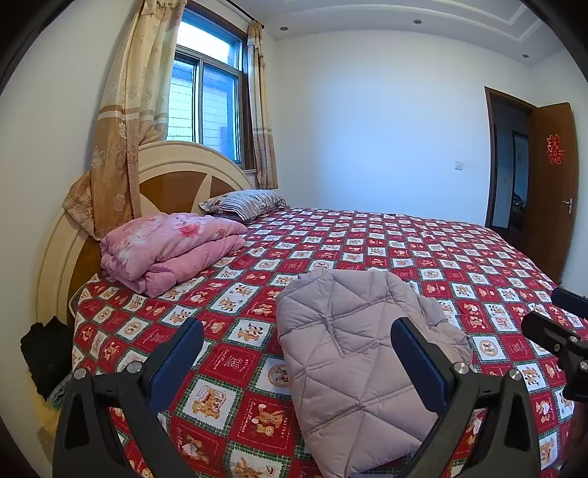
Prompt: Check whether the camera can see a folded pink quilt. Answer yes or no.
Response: Yes

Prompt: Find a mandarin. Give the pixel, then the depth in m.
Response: I'd need a view that shows the mandarin, and this one doesn't.

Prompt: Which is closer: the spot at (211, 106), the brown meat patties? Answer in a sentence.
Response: No brown meat patties in view, so I can't say.

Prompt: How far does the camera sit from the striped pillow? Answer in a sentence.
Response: It's 1.30 meters away.

